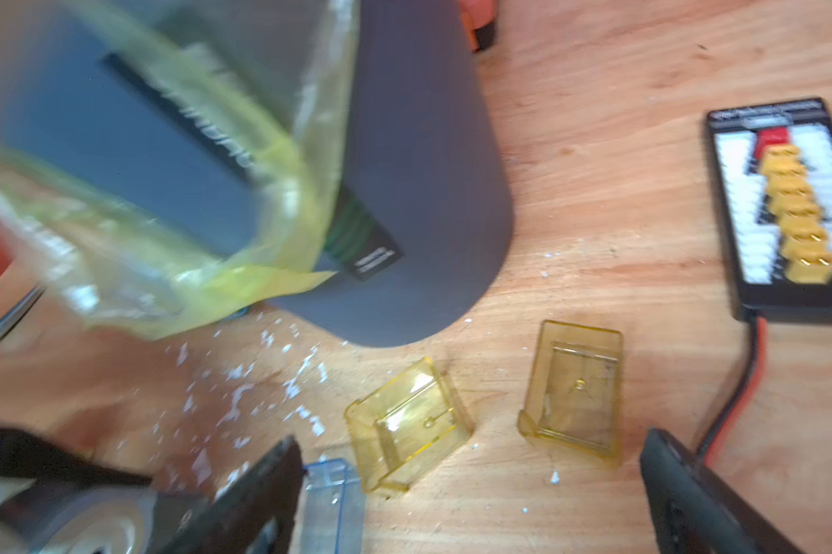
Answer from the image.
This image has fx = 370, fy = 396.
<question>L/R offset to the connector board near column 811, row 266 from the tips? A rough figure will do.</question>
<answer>right 17 centimetres</answer>
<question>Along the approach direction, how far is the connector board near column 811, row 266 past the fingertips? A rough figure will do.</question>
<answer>10 centimetres</answer>
